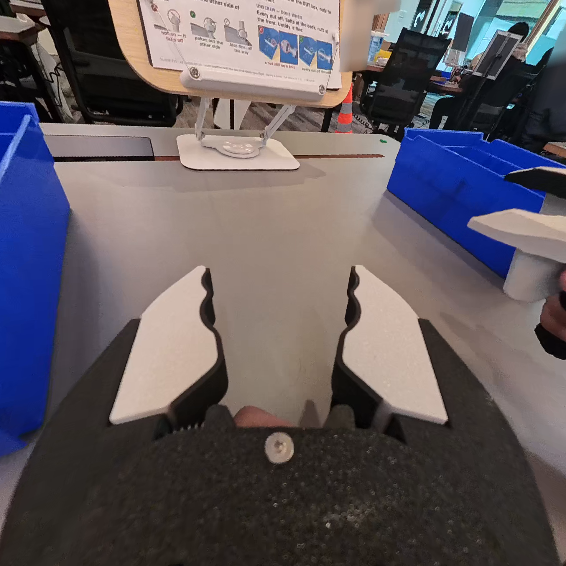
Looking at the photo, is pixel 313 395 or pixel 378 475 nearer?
pixel 378 475

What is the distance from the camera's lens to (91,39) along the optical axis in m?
1.151

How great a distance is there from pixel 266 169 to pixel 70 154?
1.045ft

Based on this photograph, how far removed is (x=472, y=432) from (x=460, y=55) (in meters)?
4.621

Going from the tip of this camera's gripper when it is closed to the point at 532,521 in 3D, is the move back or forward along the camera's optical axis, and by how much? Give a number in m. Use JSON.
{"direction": "back", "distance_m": 0.100}

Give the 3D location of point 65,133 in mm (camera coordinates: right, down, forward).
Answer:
(-394, -270, 430)

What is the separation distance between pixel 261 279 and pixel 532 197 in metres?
0.324

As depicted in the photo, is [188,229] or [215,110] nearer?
[188,229]

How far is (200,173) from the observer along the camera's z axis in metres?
0.405

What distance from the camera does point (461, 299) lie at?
28.4cm

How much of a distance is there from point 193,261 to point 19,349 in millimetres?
152

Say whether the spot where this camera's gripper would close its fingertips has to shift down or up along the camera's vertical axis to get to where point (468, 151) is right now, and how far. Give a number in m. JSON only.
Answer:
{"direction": "up", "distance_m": 0.262}

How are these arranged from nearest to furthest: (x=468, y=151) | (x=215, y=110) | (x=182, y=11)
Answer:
1. (x=182, y=11)
2. (x=468, y=151)
3. (x=215, y=110)

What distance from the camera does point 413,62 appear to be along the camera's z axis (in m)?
2.108

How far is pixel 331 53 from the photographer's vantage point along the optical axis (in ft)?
1.238

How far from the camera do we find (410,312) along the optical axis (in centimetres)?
9.1

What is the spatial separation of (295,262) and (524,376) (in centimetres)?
24.9

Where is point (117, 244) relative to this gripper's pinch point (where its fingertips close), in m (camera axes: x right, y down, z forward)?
(-0.182, -0.034, 0.120)

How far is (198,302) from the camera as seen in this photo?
96 mm

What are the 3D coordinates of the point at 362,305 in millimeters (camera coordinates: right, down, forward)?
(32, 9, 94)

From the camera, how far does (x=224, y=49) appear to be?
1.032 ft

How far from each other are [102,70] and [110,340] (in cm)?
175.1

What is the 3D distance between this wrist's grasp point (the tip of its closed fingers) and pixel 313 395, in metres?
0.108

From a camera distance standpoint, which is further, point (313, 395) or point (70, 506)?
point (313, 395)

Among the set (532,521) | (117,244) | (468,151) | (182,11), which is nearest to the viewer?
(532,521)

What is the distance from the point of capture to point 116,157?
403 millimetres

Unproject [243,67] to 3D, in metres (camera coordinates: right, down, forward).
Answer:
(-0.055, -0.300, 0.330)
